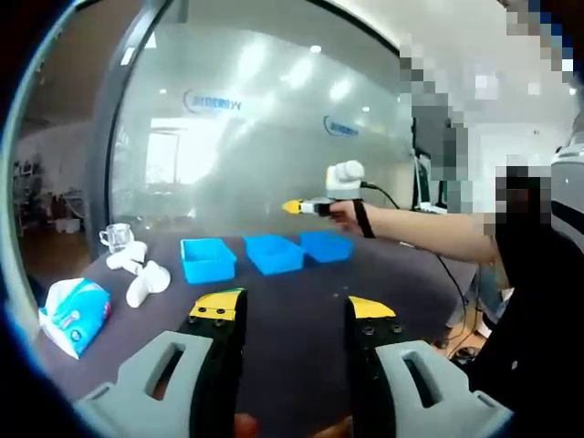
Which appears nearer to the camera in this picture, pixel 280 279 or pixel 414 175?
pixel 280 279

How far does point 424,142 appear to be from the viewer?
708 millimetres

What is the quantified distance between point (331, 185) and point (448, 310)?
0.369m

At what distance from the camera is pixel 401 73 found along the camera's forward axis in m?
1.096

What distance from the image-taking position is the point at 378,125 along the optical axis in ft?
3.330

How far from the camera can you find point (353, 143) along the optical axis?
0.947m

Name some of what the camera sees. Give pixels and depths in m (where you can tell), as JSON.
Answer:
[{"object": "glass cup", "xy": [117, 237]}, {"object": "person", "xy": [537, 301]}, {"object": "tissue pack", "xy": [72, 312]}, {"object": "dark table", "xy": [293, 291], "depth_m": 0.391}, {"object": "frosted glass wall", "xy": [264, 136]}]

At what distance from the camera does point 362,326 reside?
0.074 m

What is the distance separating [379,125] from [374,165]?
0.265m

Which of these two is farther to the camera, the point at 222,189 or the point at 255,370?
the point at 222,189

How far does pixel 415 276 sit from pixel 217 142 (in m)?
0.802

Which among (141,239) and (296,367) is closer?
(296,367)

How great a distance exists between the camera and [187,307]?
0.928 ft

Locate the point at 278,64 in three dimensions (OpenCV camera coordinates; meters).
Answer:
(-0.086, -0.688, 0.689)

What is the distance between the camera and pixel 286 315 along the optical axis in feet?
1.002

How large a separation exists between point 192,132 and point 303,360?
0.758 metres

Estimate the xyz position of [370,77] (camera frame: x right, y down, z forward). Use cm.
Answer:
(46.1, -87.0, 93.6)

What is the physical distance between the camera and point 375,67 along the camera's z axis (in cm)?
94.9
